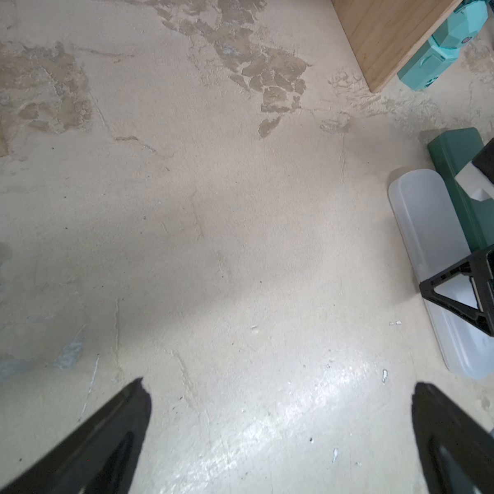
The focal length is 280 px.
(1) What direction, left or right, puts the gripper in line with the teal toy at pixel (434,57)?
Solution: Right.
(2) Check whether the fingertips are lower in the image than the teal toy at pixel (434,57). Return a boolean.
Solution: True.
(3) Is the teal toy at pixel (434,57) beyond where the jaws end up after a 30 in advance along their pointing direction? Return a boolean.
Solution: False
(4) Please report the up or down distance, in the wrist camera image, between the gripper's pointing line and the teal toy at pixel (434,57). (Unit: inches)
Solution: Up by 4.8 in.
